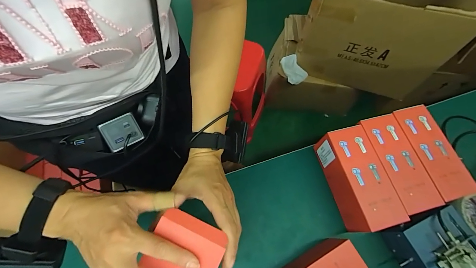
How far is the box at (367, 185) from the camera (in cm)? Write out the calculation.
Endpoints: (339, 129), (380, 230)
True size ≈ 21.0 cm
Size in pixels = √((380 − 339)² + (230 − 129)²) = 109 px
Focal length ≈ 230 px
Distance from the camera = focal length × true size / size in pixels = 230 × 21.0 / 109 = 44.3 cm
